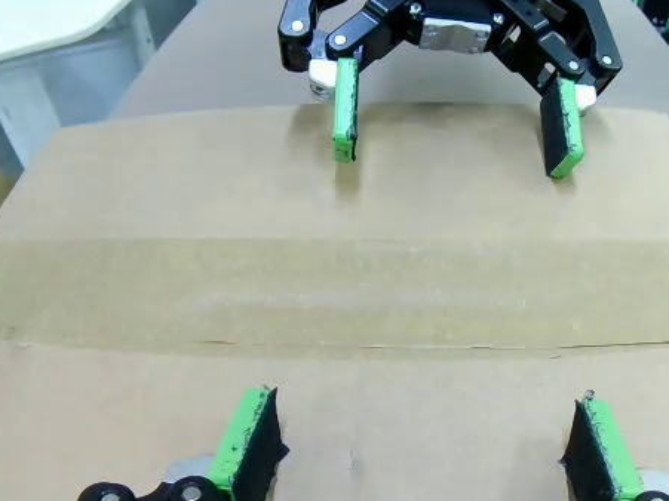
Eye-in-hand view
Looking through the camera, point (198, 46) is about 576 mm away.
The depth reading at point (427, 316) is 169 mm.
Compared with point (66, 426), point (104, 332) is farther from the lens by 25 mm.
